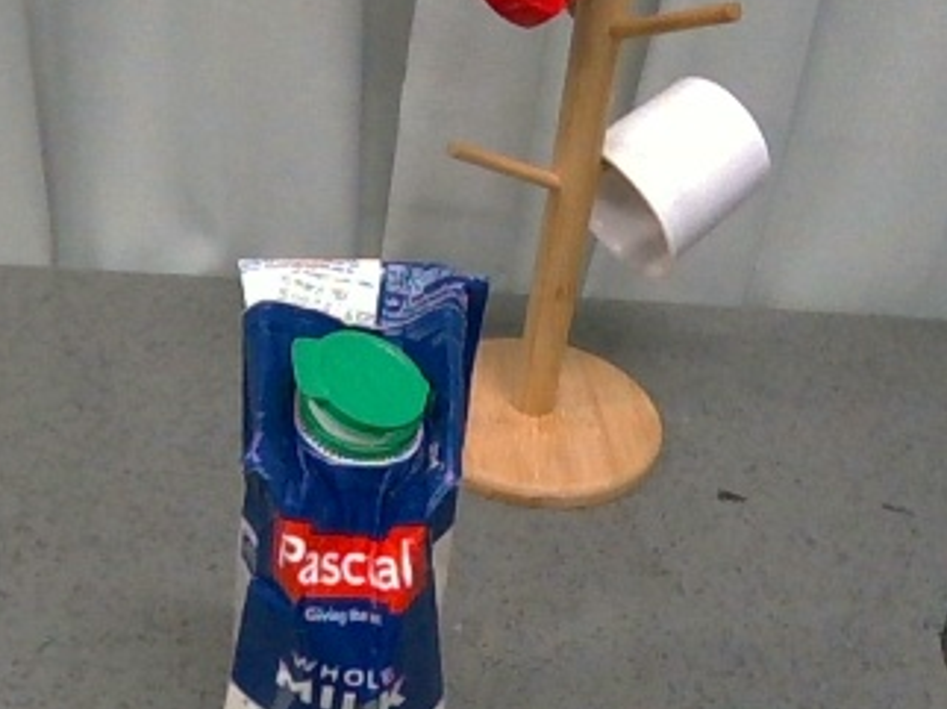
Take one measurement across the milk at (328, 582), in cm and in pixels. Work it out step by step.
Actual size ≈ 4.9 cm
Edge pixels: (242, 577), (439, 590)
Apparent size = sqrt((439 - 242)^2 + (590 - 577)^2) = 197 px
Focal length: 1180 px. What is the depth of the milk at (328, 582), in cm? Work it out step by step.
Depth = focal length * actual size / apparent size = 1180 * 4.9 / 197 = 29.4 cm
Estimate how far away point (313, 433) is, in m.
0.276
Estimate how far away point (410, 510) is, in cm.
27.9
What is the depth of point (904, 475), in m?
0.589
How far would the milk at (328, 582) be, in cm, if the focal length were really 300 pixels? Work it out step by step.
Depth = focal length * actual size / apparent size = 300 * 4.9 / 197 = 7.5 cm
